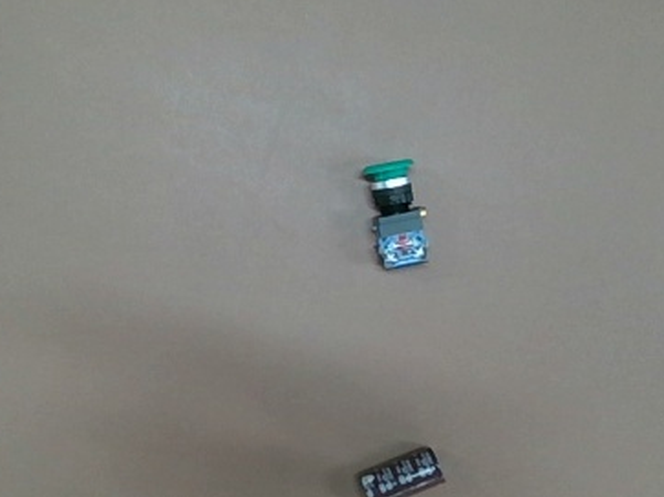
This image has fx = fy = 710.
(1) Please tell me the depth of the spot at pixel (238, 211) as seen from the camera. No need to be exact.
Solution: 0.55 m
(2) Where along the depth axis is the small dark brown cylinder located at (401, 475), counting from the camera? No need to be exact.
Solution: 0.55 m
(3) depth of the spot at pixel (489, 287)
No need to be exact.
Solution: 0.57 m
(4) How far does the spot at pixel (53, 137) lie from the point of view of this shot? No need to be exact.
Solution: 0.54 m
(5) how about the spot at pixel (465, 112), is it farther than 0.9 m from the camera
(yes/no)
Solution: No
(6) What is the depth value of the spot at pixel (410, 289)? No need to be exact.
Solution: 0.56 m
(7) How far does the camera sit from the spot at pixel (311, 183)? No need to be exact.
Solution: 0.55 m
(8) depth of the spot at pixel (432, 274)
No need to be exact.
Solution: 0.56 m
